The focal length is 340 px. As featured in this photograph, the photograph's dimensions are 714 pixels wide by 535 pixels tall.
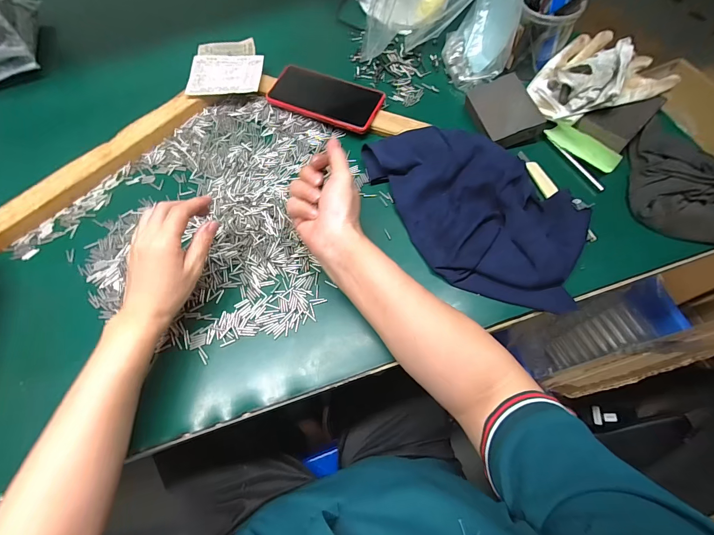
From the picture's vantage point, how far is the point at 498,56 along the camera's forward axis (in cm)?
48.3

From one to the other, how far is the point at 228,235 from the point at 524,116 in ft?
1.364

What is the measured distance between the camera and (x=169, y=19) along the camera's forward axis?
0.917 metres

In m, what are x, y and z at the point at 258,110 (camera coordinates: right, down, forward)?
(-0.152, -0.240, 0.514)

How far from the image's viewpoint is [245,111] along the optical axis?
0.517 m

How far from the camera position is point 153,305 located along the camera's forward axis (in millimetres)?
311

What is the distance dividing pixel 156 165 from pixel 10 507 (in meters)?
0.404

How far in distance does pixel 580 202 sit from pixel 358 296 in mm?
303

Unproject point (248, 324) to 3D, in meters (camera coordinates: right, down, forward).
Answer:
(-0.124, 0.065, 0.380)

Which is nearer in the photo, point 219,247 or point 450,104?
point 219,247

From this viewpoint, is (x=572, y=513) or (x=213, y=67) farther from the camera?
(x=213, y=67)

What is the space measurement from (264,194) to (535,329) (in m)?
0.529

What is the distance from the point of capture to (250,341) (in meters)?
0.371

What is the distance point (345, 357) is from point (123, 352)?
0.681 feet

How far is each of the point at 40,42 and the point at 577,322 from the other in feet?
3.613

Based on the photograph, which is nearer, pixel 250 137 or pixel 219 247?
pixel 219 247

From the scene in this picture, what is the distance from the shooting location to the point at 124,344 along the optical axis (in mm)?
301

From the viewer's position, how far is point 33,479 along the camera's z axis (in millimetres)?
248

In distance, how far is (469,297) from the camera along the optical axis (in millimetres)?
382

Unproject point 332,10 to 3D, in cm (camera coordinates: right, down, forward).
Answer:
(-4.9, -48.9, 64.3)

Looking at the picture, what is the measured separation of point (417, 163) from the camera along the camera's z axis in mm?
432

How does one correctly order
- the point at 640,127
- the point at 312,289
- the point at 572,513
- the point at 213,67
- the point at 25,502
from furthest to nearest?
the point at 213,67 > the point at 640,127 > the point at 312,289 > the point at 25,502 > the point at 572,513

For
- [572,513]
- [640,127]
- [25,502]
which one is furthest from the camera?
[640,127]
